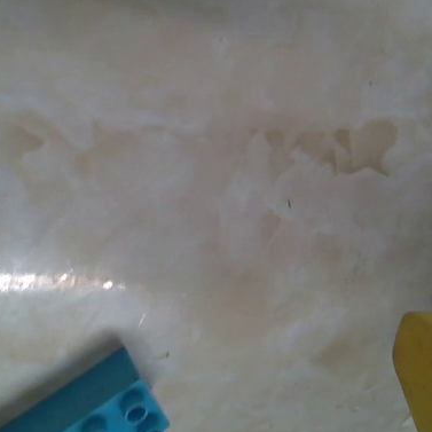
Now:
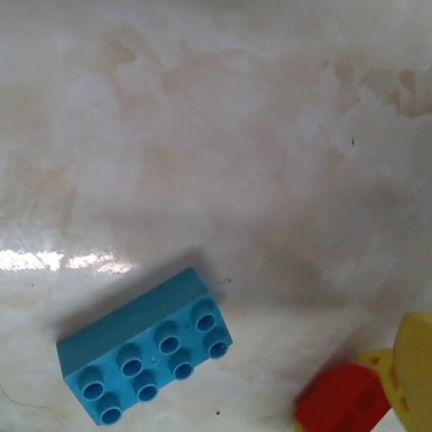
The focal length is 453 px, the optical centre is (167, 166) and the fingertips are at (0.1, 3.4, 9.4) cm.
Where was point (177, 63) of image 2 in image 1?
[90, 145]
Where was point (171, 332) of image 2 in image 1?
[99, 427]
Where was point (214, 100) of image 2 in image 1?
[135, 178]
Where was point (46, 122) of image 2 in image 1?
out of view
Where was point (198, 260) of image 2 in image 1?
[130, 339]
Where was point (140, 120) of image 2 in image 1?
[53, 207]
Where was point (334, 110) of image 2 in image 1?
[266, 175]
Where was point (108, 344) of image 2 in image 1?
out of view
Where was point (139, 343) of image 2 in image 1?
out of view
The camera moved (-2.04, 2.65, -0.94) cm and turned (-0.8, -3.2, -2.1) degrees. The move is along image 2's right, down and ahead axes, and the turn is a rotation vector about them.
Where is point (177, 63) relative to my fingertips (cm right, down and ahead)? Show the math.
Match in image 1: (90, 145)
Lens distortion: small
Corrected for the turn = (90, 145) rotated by (0.8, 3.2, 2.1) degrees = (117, 137)
Shift in y = 137 − 63 = 74 px
Pixels from centre = 137 − 166 = -29 px
Depth = (focal length × move down − pixels from centre × move ahead) / shift = (453 × 2.65 − (-29) × (-0.94)) / 74 = (1200.45 − 27.26) / 74 = 1173.19 / 74 = 15.9 cm
Right of the camera = (x − centre x) × depth / focal length = (177 − 167) × 15.9 / 453 = 0.4 cm
Down from the camera = (y − centre y) × depth / focal length = (63 − 166) × 15.9 / 453 = -3.6 cm
Offset = (right, down, depth) − fingertips = (0.4, -3.6, 15.9) − (0.1, 3.4, 9.4) = (0.3, -7.0, 6.5) cm
Is that point where the fingertips would close? no
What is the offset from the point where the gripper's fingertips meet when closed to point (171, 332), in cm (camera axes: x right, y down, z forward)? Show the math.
Match in image 1: (99, 427)
Lens distortion: small
Corrected for the turn = (99, 427) rotated by (0.8, 3.2, 2.1) degrees = (116, 415)
Shift in y = 415 − 332 = 83 px
Pixels from centre = 415 − 166 = 249 px
Depth = (focal length × move down − pixels from centre × move ahead) / shift = (453 × 2.65 − 249 × (-0.94)) / 83 = (1200.45 − (-234.06)) / 83 = 1434.51 / 83 = 17.3 cm
Right of the camera = (x − centre x) × depth / focal length = (171 − 167) × 17.3 / 453 = 0.2 cm
Down from the camera = (y − centre y) × depth / focal length = (332 − 166) × 17.3 / 453 = 6.3 cm
Offset = (right, down, depth) − fingertips = (0.2, 6.3, 17.3) − (0.1, 3.4, 9.4) = (0.1, 2.9, 7.9) cm
Is that point where the fingertips would close? no
